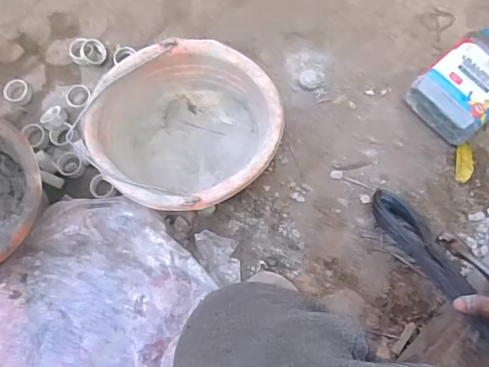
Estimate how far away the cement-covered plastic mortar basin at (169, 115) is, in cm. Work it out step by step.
Endpoints: (78, 125), (284, 125)
True size ≈ 30.8 cm
Size in the image = 284 − 78 = 206 px
Focal length ≈ 480 px
Distance = focal length × true size ÷ size in the image = 480 × 30.8 ÷ 206 = 71.8 cm
